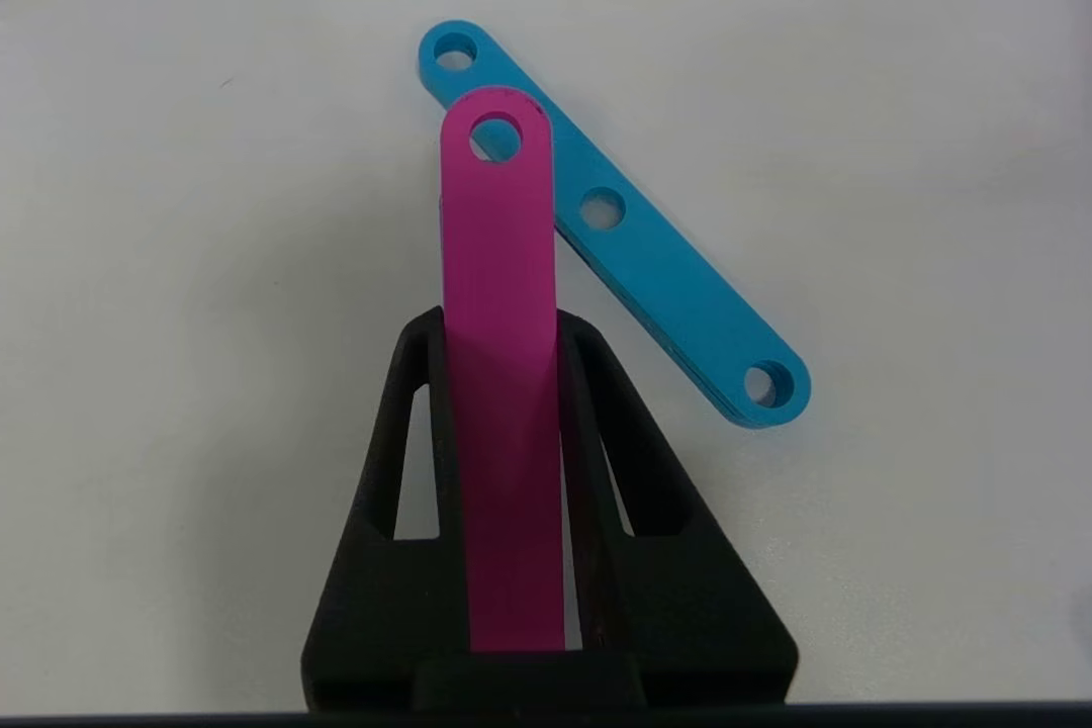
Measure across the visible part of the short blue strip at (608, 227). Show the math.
True size ≈ 2.0 cm
Edge pixels: (579, 256), (643, 194)
Apparent size = sqrt((643 - 579)^2 + (256 - 194)^2) = 89 px
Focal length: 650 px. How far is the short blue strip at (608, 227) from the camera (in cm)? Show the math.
Depth = focal length * true size / apparent size = 650 * 2.0 / 89 = 14.6 cm
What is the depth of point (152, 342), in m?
0.14
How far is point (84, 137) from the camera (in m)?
0.16
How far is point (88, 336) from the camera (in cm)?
14.5
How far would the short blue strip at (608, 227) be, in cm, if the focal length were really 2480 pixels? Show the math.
Depth = focal length * true size / apparent size = 2480 * 2.0 / 89 = 55.7 cm
